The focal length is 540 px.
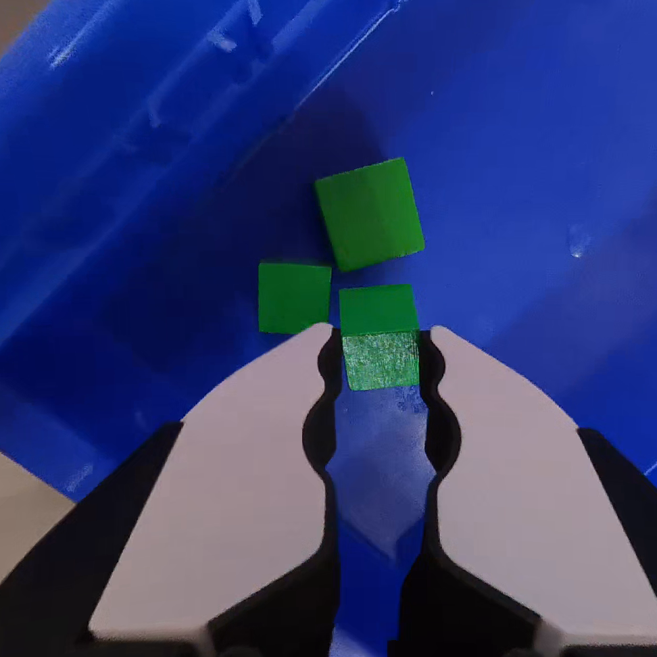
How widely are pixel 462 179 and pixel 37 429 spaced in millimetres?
136

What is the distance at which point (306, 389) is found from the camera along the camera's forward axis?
0.104 metres

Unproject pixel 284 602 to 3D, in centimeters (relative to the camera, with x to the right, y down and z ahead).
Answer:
(-0.5, 3.4, 6.6)

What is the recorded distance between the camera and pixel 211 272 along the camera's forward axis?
0.572 feet

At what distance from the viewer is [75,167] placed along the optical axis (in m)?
0.090

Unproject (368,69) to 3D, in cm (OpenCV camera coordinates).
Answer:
(1.3, -7.4, 16.3)

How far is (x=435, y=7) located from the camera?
16.0cm

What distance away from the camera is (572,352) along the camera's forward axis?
0.612 feet

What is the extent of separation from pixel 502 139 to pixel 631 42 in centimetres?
4.8

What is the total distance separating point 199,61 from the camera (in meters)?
0.094

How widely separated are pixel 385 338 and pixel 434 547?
7.0cm

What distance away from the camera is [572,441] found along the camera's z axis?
0.283 ft

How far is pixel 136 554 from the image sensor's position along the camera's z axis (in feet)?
0.237

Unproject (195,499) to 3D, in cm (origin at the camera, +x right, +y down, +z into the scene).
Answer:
(-1.9, 2.5, 8.0)

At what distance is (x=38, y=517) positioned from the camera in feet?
0.635
